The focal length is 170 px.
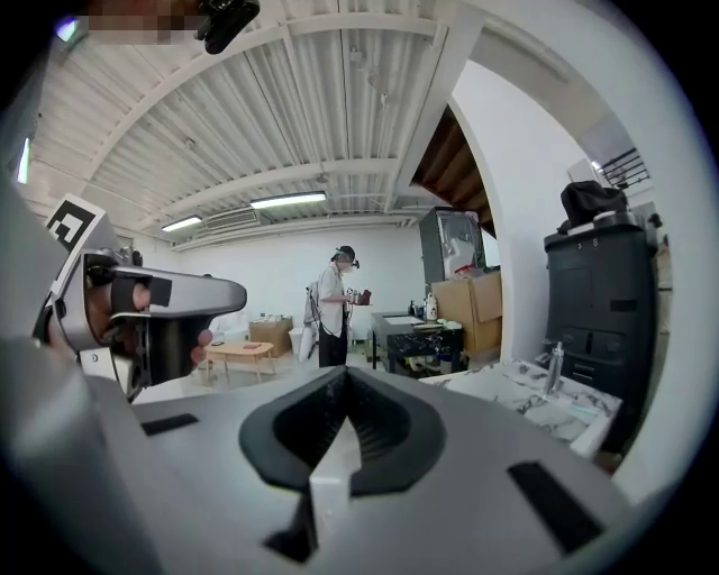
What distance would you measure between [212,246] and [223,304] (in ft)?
16.123

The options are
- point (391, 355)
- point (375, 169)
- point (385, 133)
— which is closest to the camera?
point (391, 355)

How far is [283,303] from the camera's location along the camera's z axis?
3466 mm

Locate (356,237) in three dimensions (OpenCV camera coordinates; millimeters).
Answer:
(137, -1069, 3541)

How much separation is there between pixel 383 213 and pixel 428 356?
281.5 cm

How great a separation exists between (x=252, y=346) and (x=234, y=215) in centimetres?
247.0

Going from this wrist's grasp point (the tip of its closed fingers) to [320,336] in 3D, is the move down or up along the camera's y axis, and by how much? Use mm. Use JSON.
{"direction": "down", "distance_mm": 415}

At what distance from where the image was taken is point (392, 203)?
2.733 meters

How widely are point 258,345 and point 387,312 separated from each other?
172.2 centimetres

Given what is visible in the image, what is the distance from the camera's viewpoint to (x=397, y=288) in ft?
11.271

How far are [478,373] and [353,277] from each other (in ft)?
10.059

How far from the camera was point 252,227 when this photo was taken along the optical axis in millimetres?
3189

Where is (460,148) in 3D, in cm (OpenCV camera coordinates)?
(126.2, -159.4, 141.9)

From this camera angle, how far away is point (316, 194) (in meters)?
2.234

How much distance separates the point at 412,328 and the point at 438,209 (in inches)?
54.21

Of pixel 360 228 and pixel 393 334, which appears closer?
pixel 393 334

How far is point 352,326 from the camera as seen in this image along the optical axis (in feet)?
11.231

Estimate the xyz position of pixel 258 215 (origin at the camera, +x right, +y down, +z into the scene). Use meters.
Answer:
(-1.805, -1.433, 2.974)

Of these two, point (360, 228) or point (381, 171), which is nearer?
point (381, 171)

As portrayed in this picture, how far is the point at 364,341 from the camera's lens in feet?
11.187

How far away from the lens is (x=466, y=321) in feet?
2.991

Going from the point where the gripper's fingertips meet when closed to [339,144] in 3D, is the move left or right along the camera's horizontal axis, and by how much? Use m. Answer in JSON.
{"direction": "left", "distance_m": 0.120}

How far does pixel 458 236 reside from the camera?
5.235 feet

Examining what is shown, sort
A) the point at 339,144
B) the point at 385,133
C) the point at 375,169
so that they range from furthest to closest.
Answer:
1. the point at 375,169
2. the point at 339,144
3. the point at 385,133

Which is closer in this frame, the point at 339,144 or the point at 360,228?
the point at 339,144

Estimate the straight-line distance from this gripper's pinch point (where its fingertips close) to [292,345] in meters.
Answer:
3.329

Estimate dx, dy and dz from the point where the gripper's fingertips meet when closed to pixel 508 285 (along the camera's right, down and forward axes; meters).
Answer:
(0.901, -0.061, 0.647)
